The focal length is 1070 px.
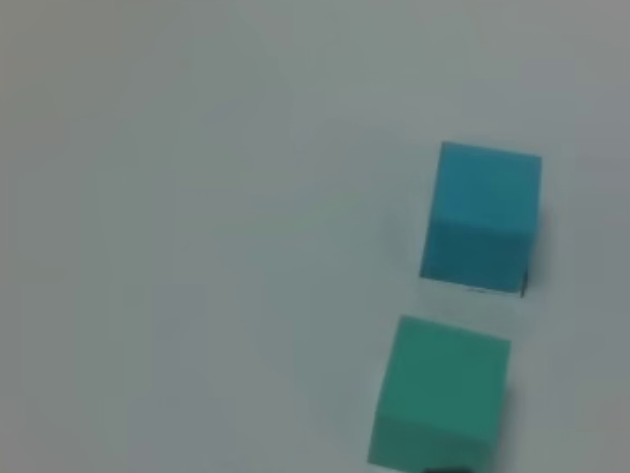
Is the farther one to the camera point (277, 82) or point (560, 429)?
point (277, 82)

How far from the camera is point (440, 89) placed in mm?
484

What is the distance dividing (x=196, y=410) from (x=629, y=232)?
19.0 cm

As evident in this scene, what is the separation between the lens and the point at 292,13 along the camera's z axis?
20.12 inches

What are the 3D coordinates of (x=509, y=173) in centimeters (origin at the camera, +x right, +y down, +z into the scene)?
(7.3, -2.3, 40.4)

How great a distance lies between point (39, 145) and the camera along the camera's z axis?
1.469ft

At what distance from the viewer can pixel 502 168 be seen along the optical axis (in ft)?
1.33

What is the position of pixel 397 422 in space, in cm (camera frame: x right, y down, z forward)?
(2.7, 6.0, 34.6)

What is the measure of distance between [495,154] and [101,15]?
204 millimetres

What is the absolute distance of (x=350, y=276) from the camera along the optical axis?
16.31 inches

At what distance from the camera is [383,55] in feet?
1.63

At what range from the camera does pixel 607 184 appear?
45.3 cm

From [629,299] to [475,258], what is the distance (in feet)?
0.21

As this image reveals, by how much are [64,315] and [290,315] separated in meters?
0.08

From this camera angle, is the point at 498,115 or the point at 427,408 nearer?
the point at 427,408

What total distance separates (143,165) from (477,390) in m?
0.18

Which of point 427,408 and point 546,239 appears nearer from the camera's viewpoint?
point 427,408

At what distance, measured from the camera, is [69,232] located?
42.0cm

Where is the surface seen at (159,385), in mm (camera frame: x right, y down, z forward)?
(-55, 53, 378)

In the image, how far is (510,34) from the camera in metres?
0.51

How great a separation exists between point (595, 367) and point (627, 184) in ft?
0.31
